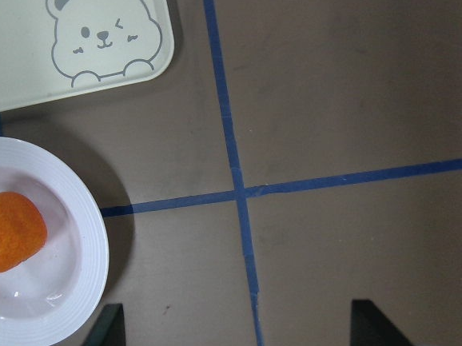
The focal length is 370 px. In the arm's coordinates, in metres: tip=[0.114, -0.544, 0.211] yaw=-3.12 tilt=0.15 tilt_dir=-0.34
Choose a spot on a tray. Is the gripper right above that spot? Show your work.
Tray: at (31, 44)
Spot straight below the gripper: (251, 221)
Offset right in the picture ≈ -0.219 m
Offset up in the picture ≈ 0.183 m
Picture right, in the arm's axes = (cos(yaw), sin(yaw)) = (cos(-3.12), sin(-3.12)) = (-1.000, -0.022)
Picture up, in the arm's axes = (-sin(yaw), cos(yaw)) = (0.022, -1.000)
Move = offset right × picture right + offset up × picture up = -0.219 × (-1.000, -0.022) + 0.183 × (0.022, -1.000) = (0.223, -0.178) m
Target = tip + move = (0.114, -0.544) + (0.223, -0.178) = (0.337, -0.722) m
Length of the move = √(0.223² + (-0.178)²) = 0.285 m
Lined up (within 0.02 m)? 0.285 ≥ 0.02, so no
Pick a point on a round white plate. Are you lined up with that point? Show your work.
Round white plate: at (27, 307)
Spot straight below the gripper: (251, 221)
Offset right in the picture ≈ -0.243 m
Offset up in the picture ≈ -0.095 m
Picture right, in the arm's axes = (cos(yaw), sin(yaw)) = (cos(-3.12), sin(-3.12)) = (-1.000, -0.022)
Picture up, in the arm's axes = (-sin(yaw), cos(yaw)) = (0.022, -1.000)
Move = offset right × picture right + offset up × picture up = -0.243 × (-1.000, -0.022) + (-0.095) × (0.022, -1.000) = (0.241, 0.100) m
Target = tip + move = (0.114, -0.544) + (0.241, 0.100) = (0.355, -0.444) m
Length of the move = √(0.241² + 0.100²) = 0.261 m
Lined up (within 0.02 m)? 0.261 ≥ 0.02, so no
